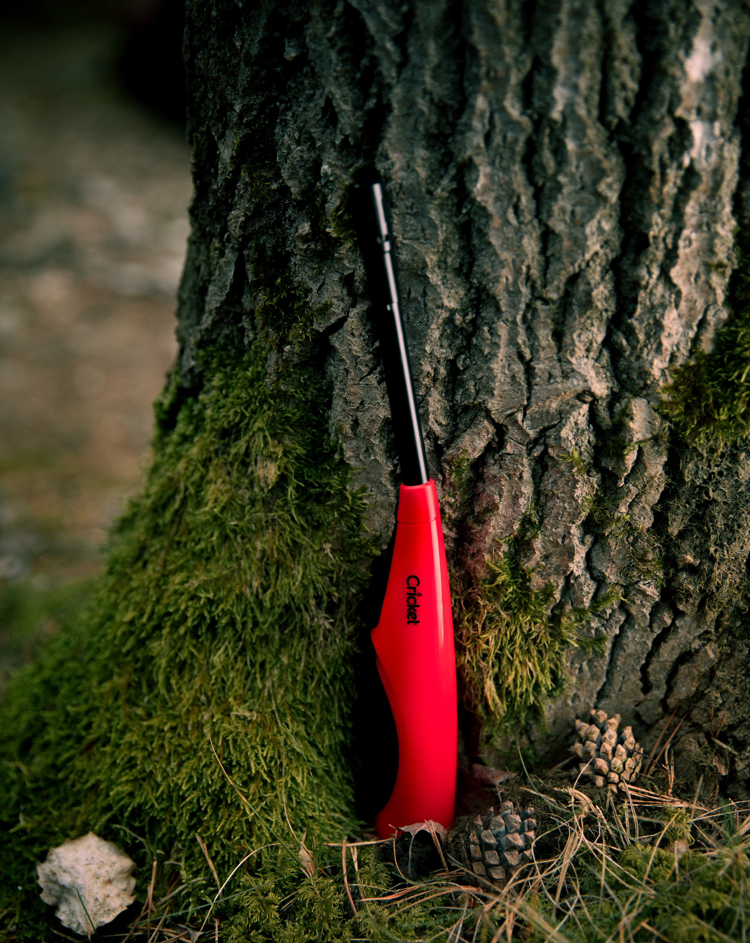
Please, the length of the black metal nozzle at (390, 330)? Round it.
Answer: ~11 cm.
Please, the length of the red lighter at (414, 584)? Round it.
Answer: ~25 cm.
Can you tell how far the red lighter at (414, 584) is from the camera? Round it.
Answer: ~26 cm.
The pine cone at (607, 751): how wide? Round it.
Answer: ~3 cm.
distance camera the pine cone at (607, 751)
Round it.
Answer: ~27 cm.
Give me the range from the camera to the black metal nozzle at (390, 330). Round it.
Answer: ~25 cm.
